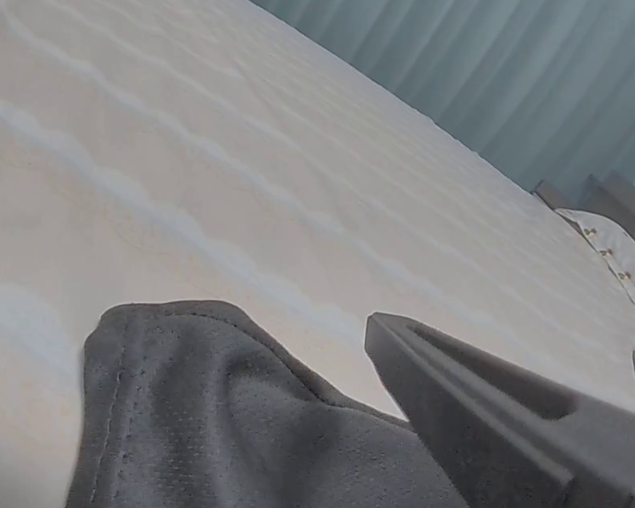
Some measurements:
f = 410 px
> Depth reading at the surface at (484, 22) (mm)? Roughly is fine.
1303 mm.
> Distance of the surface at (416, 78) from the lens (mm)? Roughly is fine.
1402 mm.
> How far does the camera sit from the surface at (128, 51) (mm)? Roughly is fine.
250 mm.
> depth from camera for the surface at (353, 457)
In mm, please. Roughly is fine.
125 mm.
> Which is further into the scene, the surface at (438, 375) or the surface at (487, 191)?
The surface at (487, 191).
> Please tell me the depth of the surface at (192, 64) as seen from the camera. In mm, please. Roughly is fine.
307 mm.
